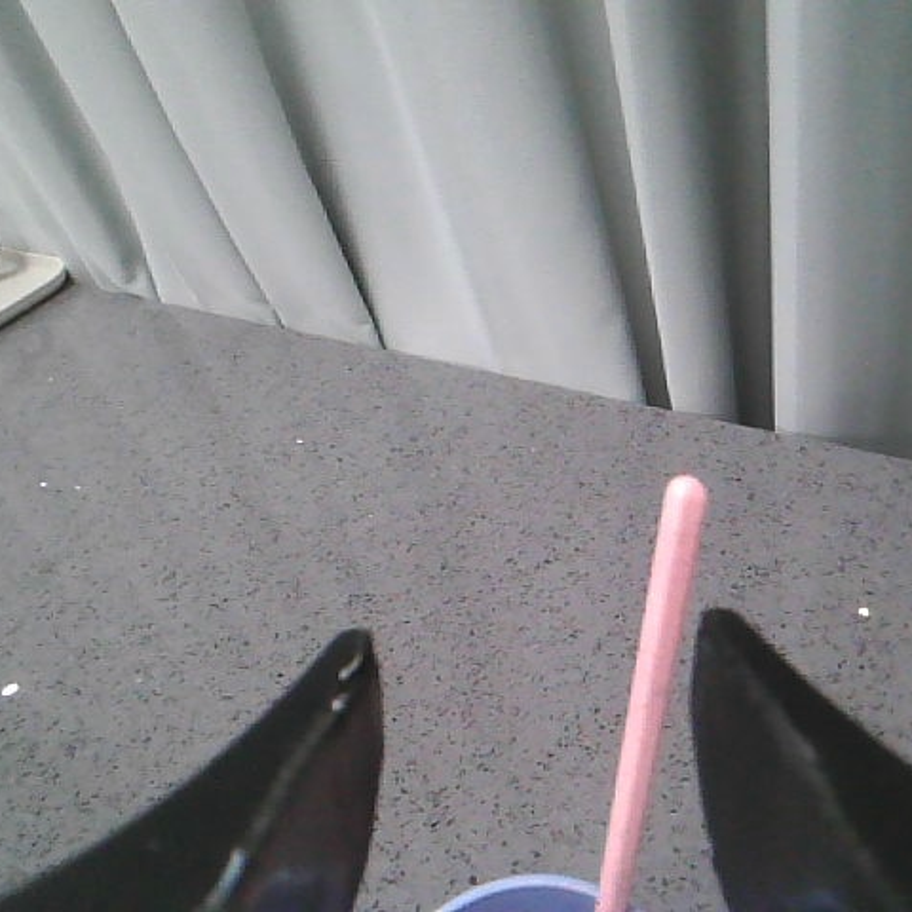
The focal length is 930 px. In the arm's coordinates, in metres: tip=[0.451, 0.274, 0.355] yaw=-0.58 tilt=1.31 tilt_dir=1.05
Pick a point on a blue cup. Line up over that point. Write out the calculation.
Blue cup: at (553, 884)
Spot straight below the gripper: below the picture
Error right in the picture ≈ -0.026 m
Error up in the picture ≈ 0.047 m
Picture right, in the arm's axes = (cos(yaw), sin(yaw)) = (cos(-0.58), sin(-0.58)) = (0.836, -0.548)
Picture up, in the arm's axes = (-sin(yaw), cos(yaw)) = (0.548, 0.836)
Move = error right × picture right + error up × picture up = -0.026 × (0.836, -0.548) + 0.047 × (0.548, 0.836) = (0.004, 0.054) m
Target = tip + move = (0.451, 0.274) + (0.004, 0.054) = (0.455, 0.328) m
Length of the move = √(0.004² + 0.054²) = 0.054 m
Lined up to begin with (within 0.02 m)? 0.054 ≥ 0.02, so no
